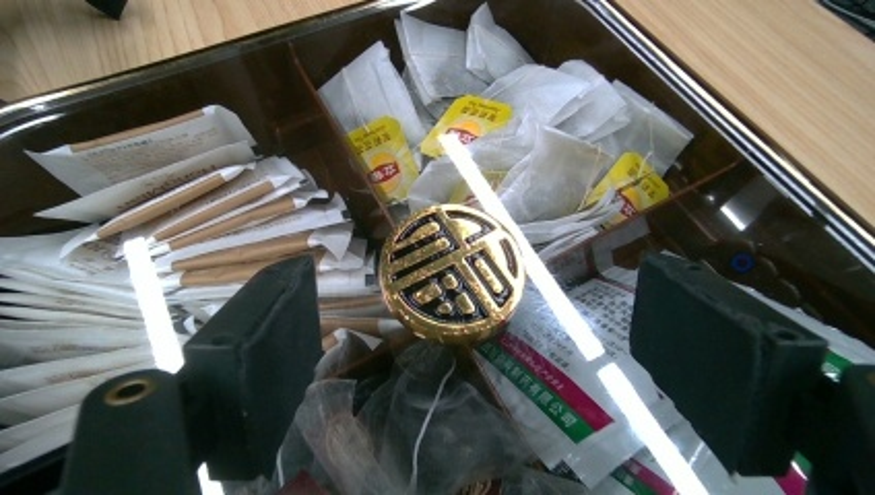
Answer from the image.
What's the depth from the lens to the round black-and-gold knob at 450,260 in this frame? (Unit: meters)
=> Approx. 0.103 m.
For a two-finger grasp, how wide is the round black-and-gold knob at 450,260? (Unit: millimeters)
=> Approx. 33 mm.
